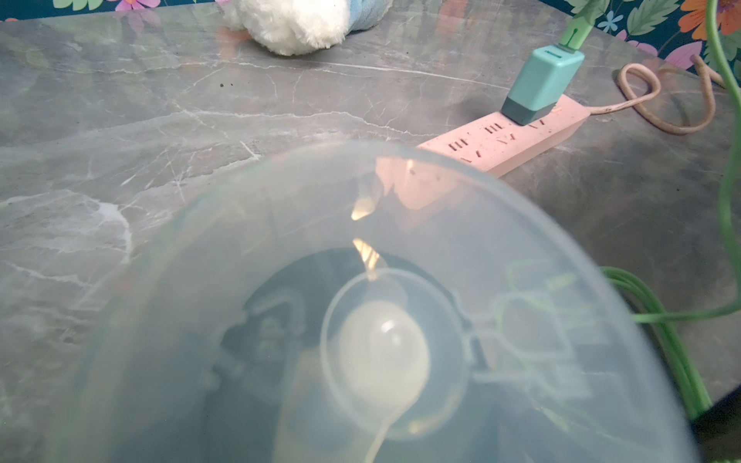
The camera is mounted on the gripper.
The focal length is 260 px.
What's the remaining forward stroke to the teal charger plug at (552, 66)? Measure in cm.
15.7
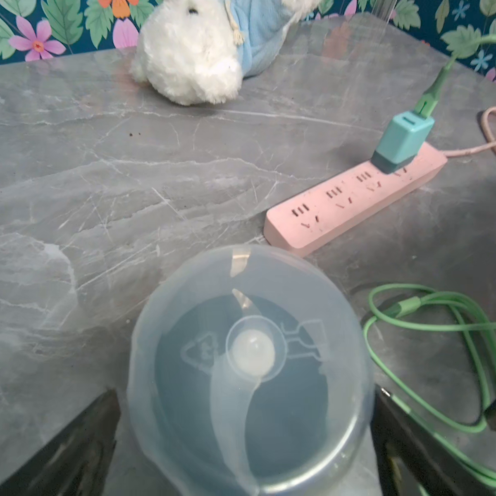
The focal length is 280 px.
What's the remaining forward stroke to the pink power strip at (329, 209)? Measure in cm.
17.6
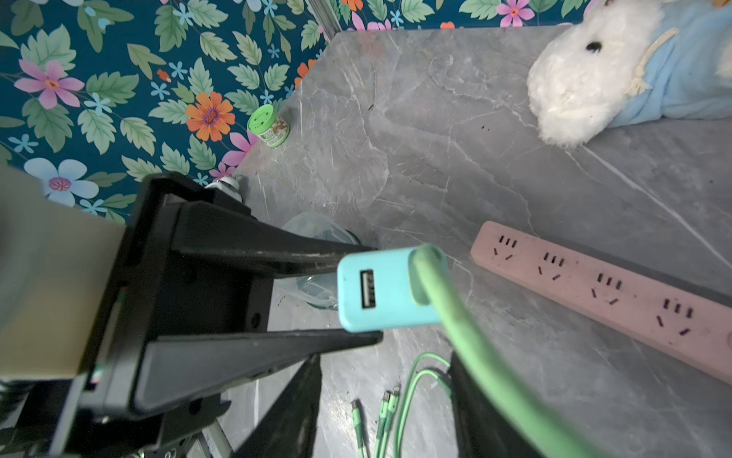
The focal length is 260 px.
What's the remaining forward stroke to the pink power strip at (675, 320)? Measure in cm.
7.9
